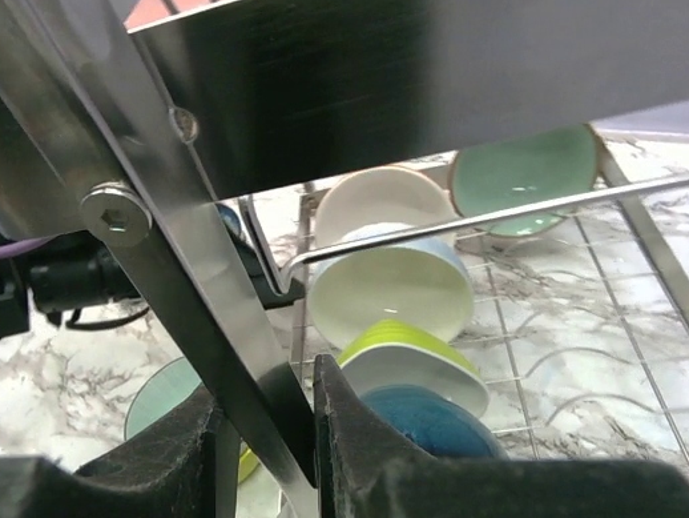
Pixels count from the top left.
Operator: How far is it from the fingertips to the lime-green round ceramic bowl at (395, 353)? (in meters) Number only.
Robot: 0.179
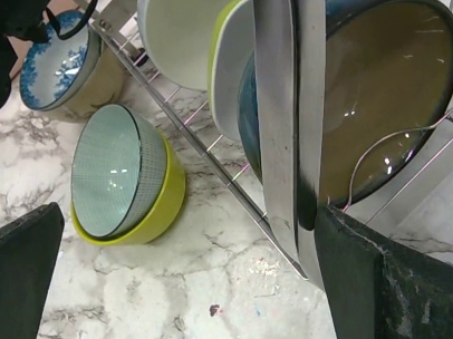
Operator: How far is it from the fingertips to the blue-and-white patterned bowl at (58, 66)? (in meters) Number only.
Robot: 0.413
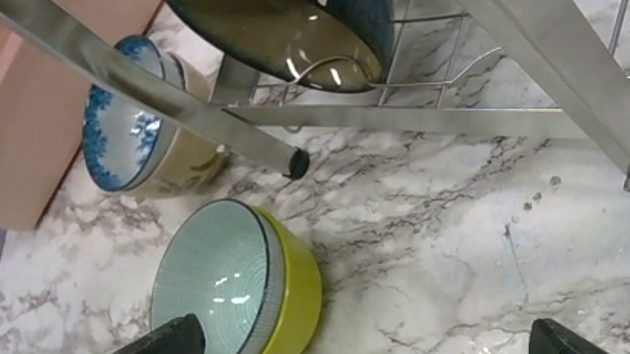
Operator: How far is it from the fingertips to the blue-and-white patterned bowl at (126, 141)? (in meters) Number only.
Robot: 0.388
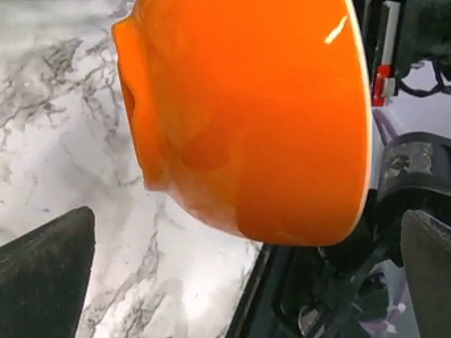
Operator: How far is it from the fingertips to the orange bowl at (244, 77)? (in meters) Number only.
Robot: 0.042
